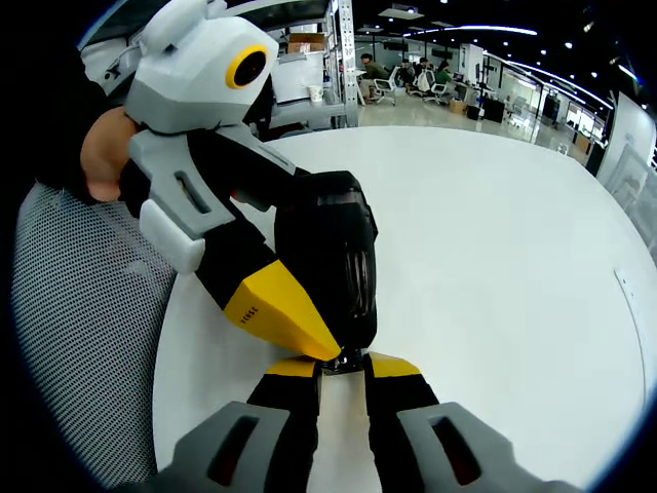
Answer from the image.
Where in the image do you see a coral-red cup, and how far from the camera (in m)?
This image doesn't seem to have a coral-red cup in it.
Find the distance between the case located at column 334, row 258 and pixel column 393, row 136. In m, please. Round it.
Around 0.36 m.
